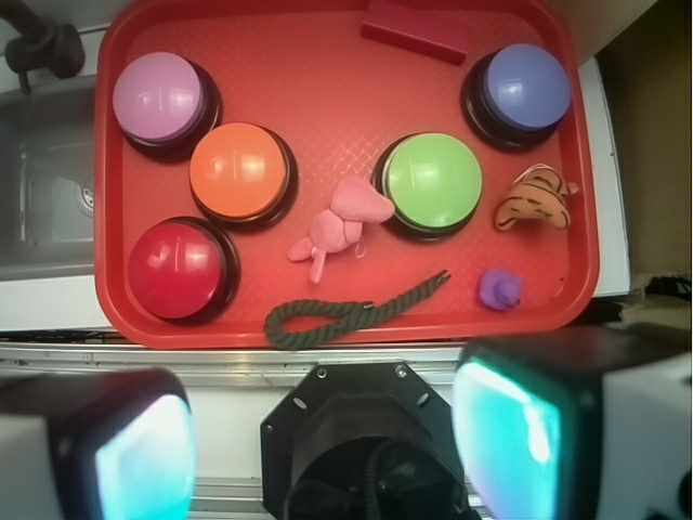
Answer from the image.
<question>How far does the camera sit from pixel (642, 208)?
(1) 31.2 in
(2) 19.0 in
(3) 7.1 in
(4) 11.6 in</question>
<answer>4</answer>
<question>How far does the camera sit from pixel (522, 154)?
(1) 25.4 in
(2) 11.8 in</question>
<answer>2</answer>
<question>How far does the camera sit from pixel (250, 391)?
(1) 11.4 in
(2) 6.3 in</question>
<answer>1</answer>
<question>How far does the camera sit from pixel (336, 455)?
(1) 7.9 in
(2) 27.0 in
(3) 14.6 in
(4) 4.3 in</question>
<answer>1</answer>
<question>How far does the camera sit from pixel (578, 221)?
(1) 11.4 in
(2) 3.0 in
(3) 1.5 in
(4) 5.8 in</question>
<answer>1</answer>
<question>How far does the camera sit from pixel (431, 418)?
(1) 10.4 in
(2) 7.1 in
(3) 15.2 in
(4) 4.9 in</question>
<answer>1</answer>
